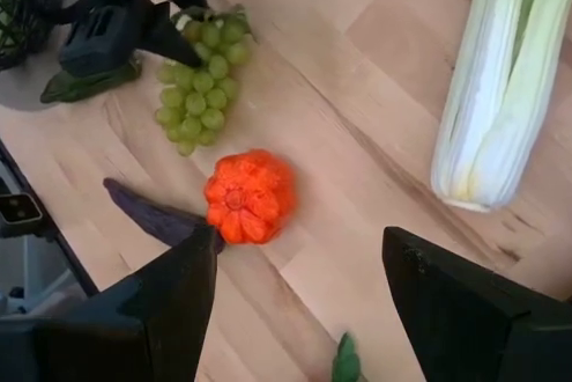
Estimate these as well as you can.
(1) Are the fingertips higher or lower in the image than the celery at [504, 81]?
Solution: lower
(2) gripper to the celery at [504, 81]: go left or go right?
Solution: right
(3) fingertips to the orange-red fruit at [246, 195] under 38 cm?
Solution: yep
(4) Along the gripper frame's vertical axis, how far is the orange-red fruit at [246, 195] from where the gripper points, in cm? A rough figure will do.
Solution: 6 cm down
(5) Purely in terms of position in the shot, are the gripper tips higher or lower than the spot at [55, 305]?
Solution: higher
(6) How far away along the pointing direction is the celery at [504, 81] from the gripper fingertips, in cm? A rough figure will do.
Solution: ~14 cm
